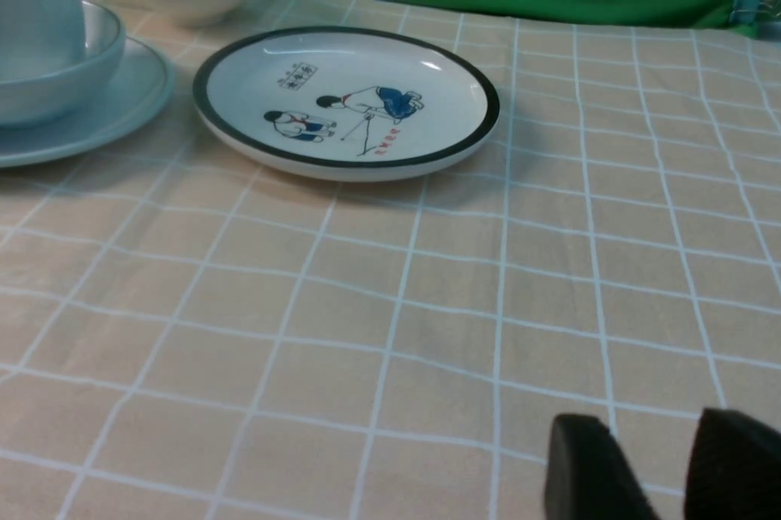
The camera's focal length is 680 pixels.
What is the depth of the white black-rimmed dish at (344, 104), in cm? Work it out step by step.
True size ≈ 18.9 cm
Edge pixels: (196, 104), (499, 104)
Apparent size = 499 − 196 = 303 px
Distance = focal length × true size ÷ apparent size = 680 × 18.9 ÷ 303 = 42.4 cm
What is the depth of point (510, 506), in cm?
25.5
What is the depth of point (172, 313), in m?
0.310
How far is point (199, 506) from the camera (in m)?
0.244
